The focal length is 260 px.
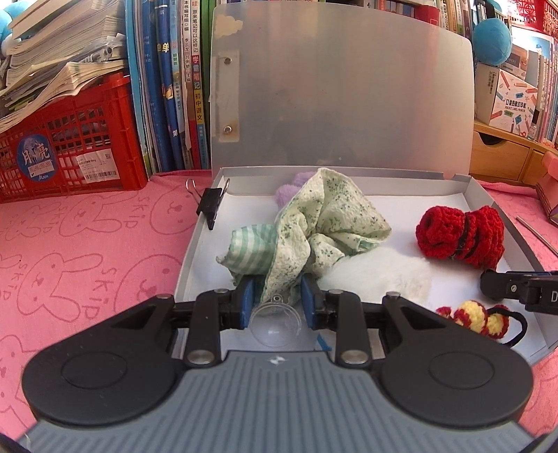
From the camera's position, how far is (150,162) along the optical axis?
0.963 feet

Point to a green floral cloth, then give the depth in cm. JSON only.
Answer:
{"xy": [328, 216], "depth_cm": 16.3}

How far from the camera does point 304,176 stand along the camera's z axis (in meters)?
0.251

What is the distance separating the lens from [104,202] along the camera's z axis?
0.267m

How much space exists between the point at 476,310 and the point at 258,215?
0.199m

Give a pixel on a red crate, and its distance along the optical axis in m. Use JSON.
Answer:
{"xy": [66, 146], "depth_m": 0.244}

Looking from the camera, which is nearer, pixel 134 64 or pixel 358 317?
pixel 358 317

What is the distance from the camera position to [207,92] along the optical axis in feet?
0.846

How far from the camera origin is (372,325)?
0.299ft

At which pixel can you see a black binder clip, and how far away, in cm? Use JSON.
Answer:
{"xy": [209, 204], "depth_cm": 20.6}

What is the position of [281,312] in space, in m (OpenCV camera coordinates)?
(0.002, 0.060, 0.160)

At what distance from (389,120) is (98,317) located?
33.9 centimetres

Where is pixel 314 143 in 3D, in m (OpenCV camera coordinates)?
(0.039, -0.082, 0.272)

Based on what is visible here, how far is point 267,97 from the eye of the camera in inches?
9.81

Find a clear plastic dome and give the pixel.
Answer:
[276, 322]

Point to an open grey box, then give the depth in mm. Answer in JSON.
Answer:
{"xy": [195, 240], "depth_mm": 179}

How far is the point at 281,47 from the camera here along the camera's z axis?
23.0 cm

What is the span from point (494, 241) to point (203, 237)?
0.246 m

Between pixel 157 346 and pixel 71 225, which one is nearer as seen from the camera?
pixel 157 346

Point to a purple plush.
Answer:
[286, 193]

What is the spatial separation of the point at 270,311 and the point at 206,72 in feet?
0.809

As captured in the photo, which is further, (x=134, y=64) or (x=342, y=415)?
(x=134, y=64)

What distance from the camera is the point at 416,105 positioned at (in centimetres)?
25.2
